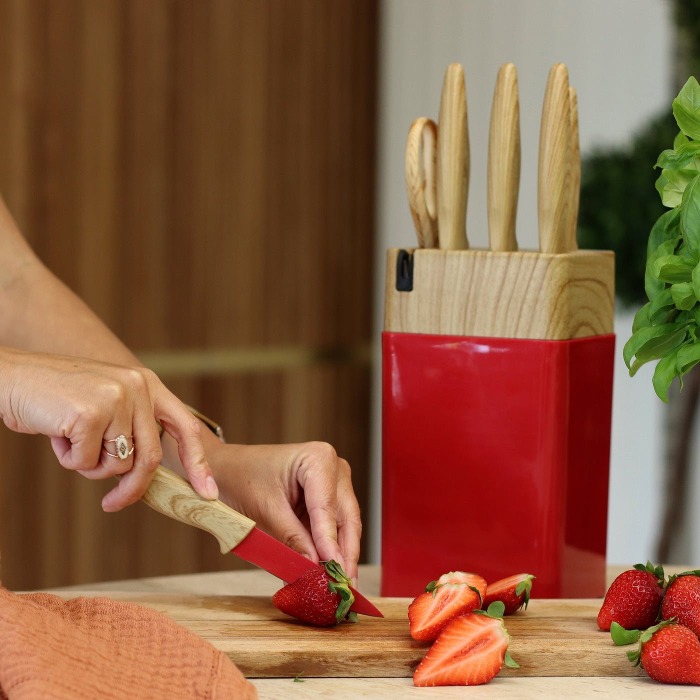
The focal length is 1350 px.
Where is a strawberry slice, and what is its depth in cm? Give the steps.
Pixel: (467, 650)
Edge pixels: (414, 684), (504, 626)
Apparent size = √((504 − 414)² + (684 − 626)²) = 107 px
Physical size ≈ 5.4 cm
Depth = focal length × physical size ÷ apparent size = 1350 × 5.4 ÷ 107 = 68.1 cm
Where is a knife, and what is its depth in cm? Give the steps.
Pixel: (234, 531)
Edge pixels: (152, 483), (383, 615)
Apparent size = √((383 − 152)² + (615 − 483)²) = 266 px
Physical size ≈ 14.7 cm
Depth = focal length × physical size ÷ apparent size = 1350 × 14.7 ÷ 266 = 74.6 cm
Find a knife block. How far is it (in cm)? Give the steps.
Pixel: (496, 416)
Edge pixels: (493, 579), (499, 254)
Apparent size = √((499 − 493)² + (579 − 254)²) = 325 px
Physical size ≈ 19.4 cm
Depth = focal length × physical size ÷ apparent size = 1350 × 19.4 ÷ 325 = 80.6 cm
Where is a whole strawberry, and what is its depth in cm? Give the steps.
Pixel: (318, 596)
Edge pixels: (272, 602), (351, 591)
Apparent size = √((351 − 272)² + (602 − 591)²) = 80 px
Physical size ≈ 4.3 cm
Depth = focal length × physical size ÷ apparent size = 1350 × 4.3 ÷ 80 = 72.6 cm
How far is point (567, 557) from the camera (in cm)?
80.4
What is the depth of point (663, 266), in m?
0.707
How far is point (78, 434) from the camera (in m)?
0.690
